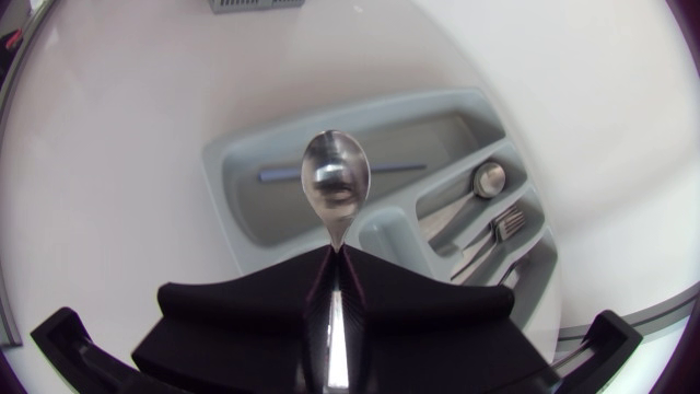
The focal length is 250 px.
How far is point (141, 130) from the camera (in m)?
0.163
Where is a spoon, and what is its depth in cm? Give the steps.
Pixel: (334, 163)
Edge pixels: (310, 202), (369, 171)
Apparent size = sqrt((369 - 310)^2 + (202 - 171)^2) = 67 px
Actual size: about 2.6 cm
Depth = focal length * actual size / apparent size = 250 * 2.6 / 67 = 9.7 cm
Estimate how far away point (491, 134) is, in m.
0.296
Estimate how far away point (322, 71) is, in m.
0.267
